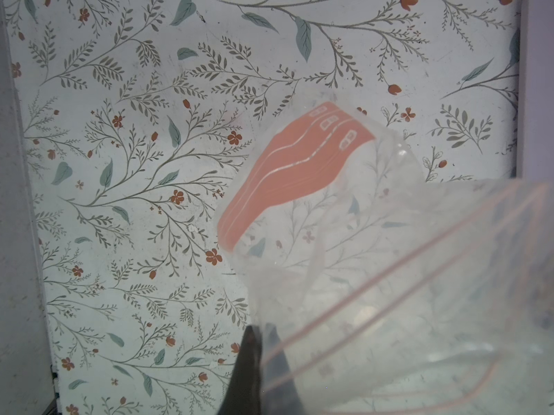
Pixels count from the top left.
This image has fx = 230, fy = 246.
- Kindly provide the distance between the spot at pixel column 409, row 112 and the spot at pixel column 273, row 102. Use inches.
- About 5.2 inches.
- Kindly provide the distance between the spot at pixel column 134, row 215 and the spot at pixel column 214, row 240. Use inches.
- About 4.0 inches.
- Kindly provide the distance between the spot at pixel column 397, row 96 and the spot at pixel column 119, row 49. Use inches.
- About 11.7 inches.
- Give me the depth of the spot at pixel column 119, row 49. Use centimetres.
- Approximately 24.9 centimetres.
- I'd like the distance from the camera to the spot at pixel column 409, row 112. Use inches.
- Maybe 8.9 inches.
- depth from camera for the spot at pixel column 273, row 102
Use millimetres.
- It's 238 millimetres away.
